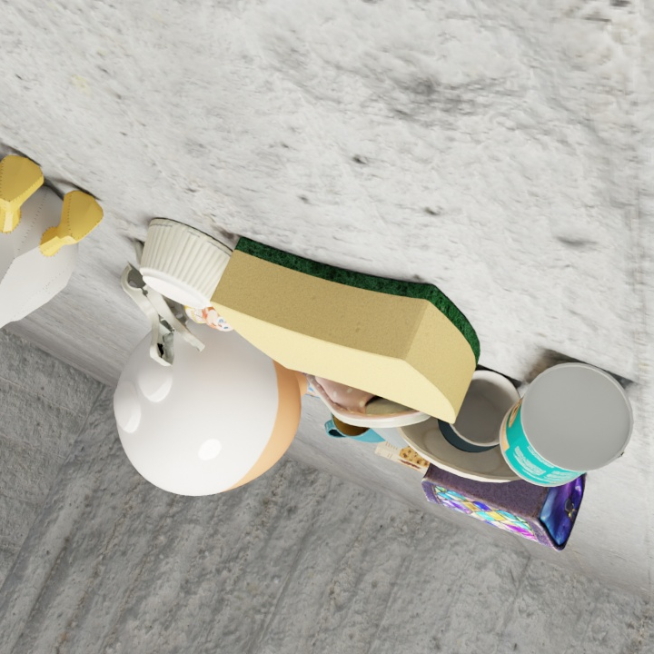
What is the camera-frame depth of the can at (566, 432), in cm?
82.1
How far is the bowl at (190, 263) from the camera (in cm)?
93.2
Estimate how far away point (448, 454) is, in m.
1.02
